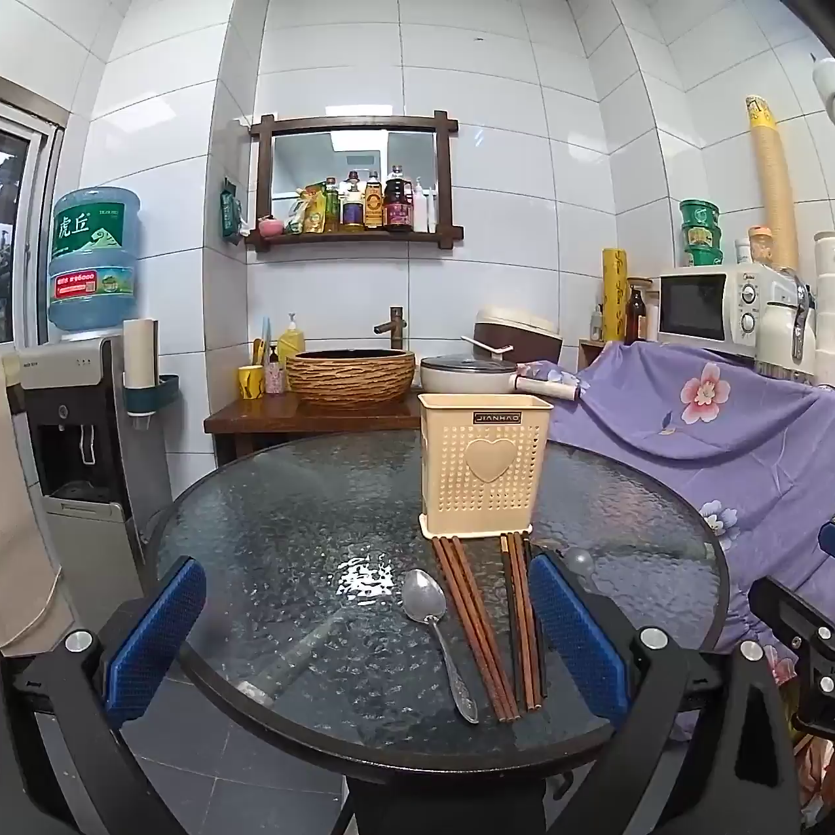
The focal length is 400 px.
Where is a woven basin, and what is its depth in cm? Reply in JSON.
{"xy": [341, 376], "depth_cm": 102.6}
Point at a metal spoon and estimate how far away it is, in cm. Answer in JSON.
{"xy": [421, 595], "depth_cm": 32.1}
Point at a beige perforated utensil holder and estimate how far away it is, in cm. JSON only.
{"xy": [483, 441], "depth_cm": 40.6}
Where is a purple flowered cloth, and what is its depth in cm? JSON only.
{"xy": [705, 415], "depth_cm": 69.4}
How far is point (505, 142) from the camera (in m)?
1.18
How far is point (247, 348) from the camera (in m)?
1.39
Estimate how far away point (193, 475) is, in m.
1.14
